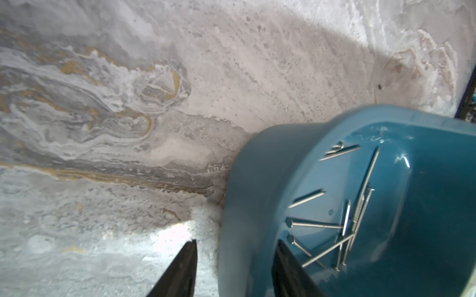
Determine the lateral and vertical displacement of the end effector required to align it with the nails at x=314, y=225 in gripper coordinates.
Right: 7.2 centimetres, then down: 3.7 centimetres.
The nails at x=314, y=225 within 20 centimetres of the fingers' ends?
Yes.
